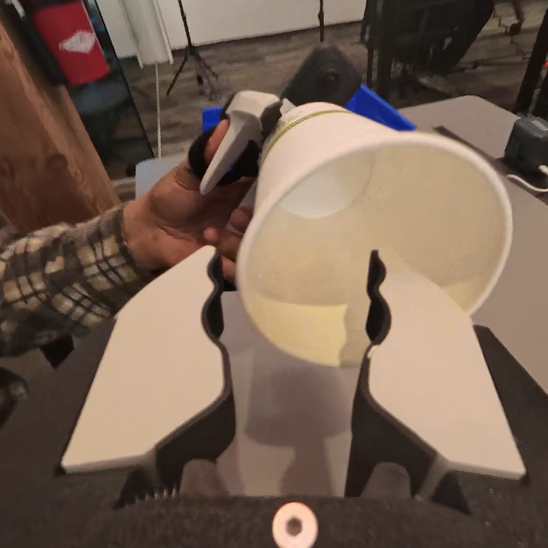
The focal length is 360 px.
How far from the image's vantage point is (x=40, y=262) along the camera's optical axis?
33.3 cm

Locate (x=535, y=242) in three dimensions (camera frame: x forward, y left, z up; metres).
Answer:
(0.445, -0.337, 0.041)

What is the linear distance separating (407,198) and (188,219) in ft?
0.543

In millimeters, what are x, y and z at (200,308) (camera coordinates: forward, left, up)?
(97, 19, -9)

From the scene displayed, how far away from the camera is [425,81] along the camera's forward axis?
2.822 metres

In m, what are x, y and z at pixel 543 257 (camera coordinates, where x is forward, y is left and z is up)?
(0.424, -0.332, 0.021)

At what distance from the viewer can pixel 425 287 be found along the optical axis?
0.102 metres

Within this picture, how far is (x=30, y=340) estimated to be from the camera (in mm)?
369

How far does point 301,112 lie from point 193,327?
0.414 feet

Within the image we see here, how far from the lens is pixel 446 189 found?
11.5 cm

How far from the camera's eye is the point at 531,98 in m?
2.253

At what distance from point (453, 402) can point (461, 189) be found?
0.070m

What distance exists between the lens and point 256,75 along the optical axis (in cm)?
366.0

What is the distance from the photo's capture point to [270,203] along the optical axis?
0.091 m

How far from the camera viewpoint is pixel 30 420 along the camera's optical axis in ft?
0.227
